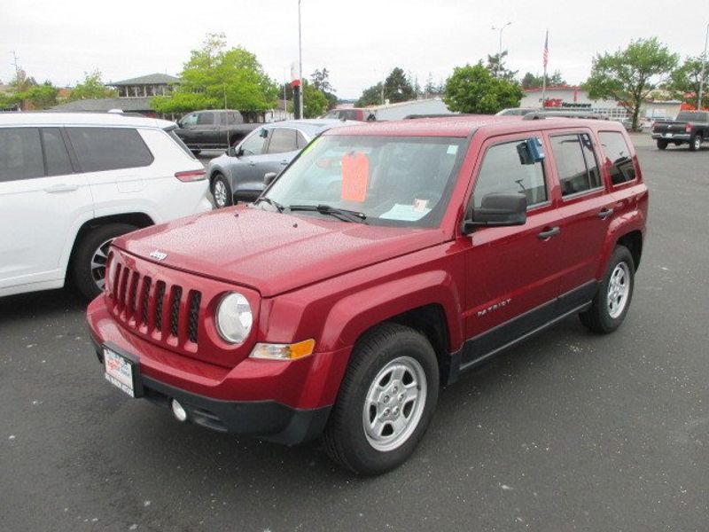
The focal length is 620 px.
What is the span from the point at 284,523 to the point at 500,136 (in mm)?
2493

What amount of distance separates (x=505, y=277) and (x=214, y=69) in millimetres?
47750

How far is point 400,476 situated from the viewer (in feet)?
10.5

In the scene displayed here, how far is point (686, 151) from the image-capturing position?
29812 millimetres

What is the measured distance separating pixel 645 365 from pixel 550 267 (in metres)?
1.23

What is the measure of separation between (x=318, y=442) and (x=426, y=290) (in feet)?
3.08

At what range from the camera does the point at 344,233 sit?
3.27m

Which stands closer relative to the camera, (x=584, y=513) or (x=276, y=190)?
(x=584, y=513)

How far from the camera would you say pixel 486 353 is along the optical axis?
375 cm

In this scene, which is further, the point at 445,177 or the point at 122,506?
the point at 445,177

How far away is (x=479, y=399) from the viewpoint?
13.3 feet

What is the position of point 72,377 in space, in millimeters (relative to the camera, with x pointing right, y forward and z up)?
(-1992, 4395, -785)

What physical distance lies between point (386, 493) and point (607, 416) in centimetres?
163

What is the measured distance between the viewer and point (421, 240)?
10.6ft

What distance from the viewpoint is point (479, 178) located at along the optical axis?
11.8 ft

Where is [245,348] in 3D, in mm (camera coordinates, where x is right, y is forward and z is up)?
(-471, 2680, -357)

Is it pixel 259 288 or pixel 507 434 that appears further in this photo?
pixel 507 434

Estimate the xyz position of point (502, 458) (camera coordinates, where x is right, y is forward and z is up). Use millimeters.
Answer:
(802, 3365, -1042)

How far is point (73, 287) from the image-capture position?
6.44m

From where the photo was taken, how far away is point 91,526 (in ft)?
9.25

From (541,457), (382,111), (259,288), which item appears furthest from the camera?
(382,111)

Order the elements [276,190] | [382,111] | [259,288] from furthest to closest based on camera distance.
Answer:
[382,111], [276,190], [259,288]

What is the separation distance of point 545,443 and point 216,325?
1.99 meters
